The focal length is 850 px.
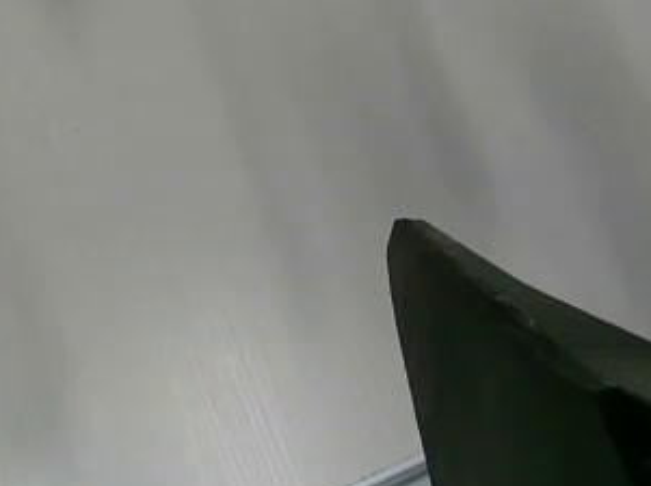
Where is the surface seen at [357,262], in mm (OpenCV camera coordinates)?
(17, 10, 519)

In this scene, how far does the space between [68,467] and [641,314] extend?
38.7cm

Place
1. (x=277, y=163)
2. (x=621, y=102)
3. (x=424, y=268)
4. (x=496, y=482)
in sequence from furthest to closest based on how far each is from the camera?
(x=621, y=102) > (x=277, y=163) > (x=424, y=268) > (x=496, y=482)

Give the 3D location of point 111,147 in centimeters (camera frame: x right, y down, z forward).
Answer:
(-12.1, -5.4, 46.3)

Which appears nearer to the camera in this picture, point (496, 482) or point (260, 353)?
point (496, 482)

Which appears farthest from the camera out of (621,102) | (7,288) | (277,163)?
(621,102)

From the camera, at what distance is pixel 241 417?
469 millimetres

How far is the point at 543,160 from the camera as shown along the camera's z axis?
0.598 m

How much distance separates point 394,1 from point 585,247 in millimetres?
208

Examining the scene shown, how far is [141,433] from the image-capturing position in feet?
1.452

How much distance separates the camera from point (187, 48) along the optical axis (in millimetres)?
496

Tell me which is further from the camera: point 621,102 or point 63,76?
point 621,102

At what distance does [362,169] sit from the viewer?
53.3 cm

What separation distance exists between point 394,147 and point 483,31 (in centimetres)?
12.1

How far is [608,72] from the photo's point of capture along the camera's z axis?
2.111 ft

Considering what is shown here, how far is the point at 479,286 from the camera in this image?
11.5 centimetres

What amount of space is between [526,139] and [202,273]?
25.3cm

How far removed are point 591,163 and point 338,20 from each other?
20.6 cm

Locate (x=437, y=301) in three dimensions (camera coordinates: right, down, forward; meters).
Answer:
(0.016, 0.008, 0.130)

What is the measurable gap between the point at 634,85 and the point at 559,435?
61.2cm

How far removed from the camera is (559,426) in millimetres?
91

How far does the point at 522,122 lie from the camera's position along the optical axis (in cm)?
59.6

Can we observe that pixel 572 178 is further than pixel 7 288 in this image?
Yes
